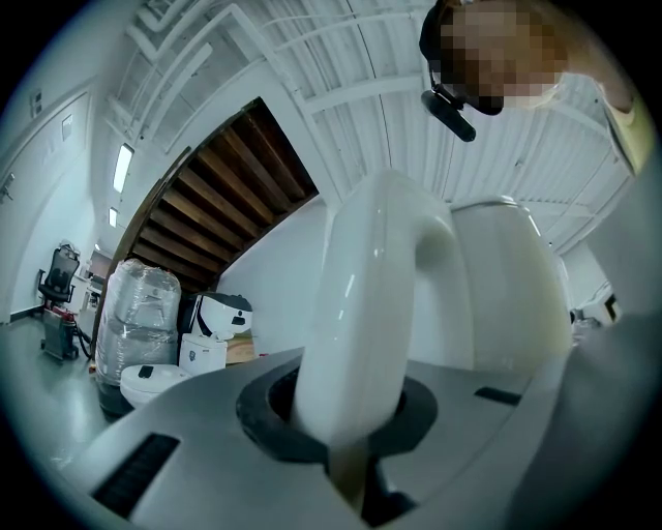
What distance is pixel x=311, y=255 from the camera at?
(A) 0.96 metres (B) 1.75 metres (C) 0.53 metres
B

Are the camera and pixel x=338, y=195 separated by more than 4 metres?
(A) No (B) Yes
A

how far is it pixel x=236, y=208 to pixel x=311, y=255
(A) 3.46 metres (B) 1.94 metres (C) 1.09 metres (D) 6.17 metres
C

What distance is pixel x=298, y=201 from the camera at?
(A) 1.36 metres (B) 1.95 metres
B

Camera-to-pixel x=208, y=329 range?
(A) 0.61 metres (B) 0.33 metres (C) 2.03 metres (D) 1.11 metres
D

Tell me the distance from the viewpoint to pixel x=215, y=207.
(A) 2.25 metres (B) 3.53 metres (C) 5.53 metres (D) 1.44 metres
D

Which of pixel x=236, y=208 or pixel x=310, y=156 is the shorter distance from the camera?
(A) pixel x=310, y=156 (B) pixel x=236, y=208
A

